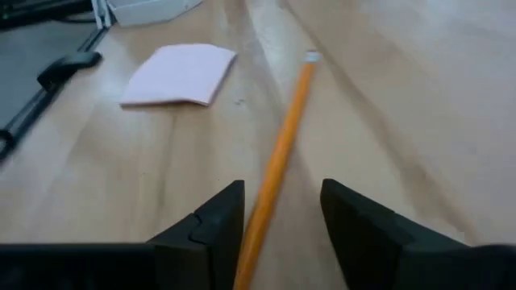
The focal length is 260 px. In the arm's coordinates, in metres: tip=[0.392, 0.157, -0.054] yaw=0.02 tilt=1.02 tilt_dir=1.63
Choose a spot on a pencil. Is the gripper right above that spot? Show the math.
Pencil: at (278, 164)
Going straight down, the gripper lands at: (283, 198)
Error right in the image ≈ -0.002 m
Error up in the image ≈ 0.017 m
Image right, in the arm's axes = (cos(yaw), sin(yaw)) = (cos(0.02), sin(0.02)) = (1.000, 0.020)
Image up, in the arm's axes = (-sin(yaw), cos(yaw)) = (-0.020, 1.000)
Move = error right * image right + error up * image up = -0.002 * (1.000, 0.020) + 0.017 * (-0.020, 1.000) = (-0.002, 0.017) m
Target = tip + move = (0.392, 0.157) + (-0.002, 0.017) = (0.390, 0.174) m
Distance to move = sqrt((-0.002)^2 + 0.017^2) = 0.017 m
Lined up (within 0.02 m)? 0.017 < 0.02, so yes
